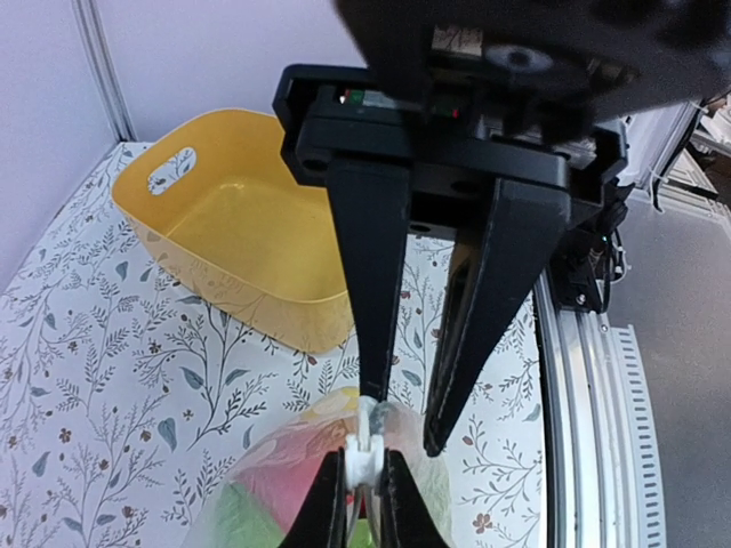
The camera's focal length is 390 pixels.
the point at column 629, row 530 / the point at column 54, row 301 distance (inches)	28
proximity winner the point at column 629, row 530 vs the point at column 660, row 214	point at column 629, row 530
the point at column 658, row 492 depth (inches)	11
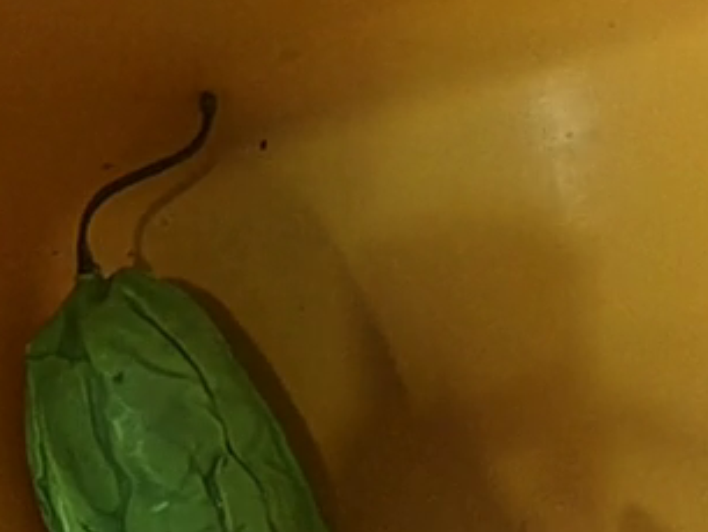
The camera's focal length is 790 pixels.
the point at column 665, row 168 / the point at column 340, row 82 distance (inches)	2
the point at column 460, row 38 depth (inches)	5
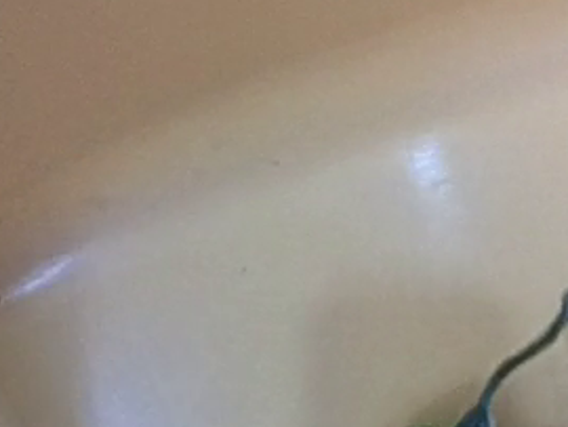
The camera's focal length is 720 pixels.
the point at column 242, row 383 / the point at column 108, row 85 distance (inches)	2
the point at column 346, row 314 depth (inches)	5
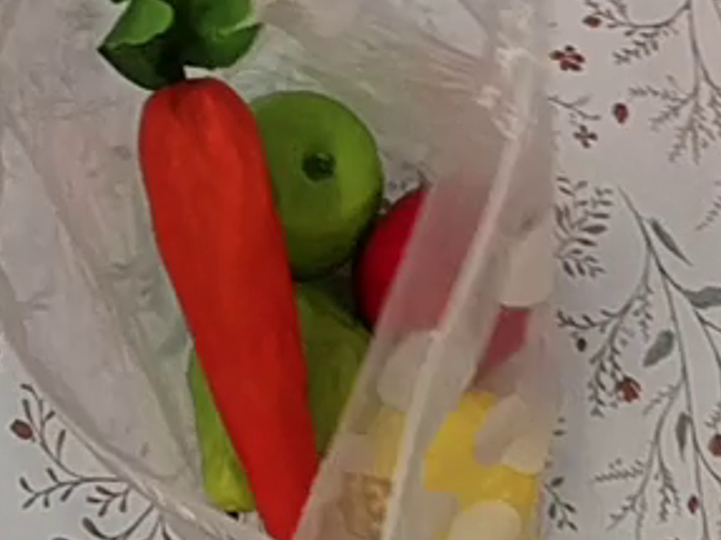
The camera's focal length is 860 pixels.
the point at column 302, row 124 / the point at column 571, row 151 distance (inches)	7
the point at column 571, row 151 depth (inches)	16
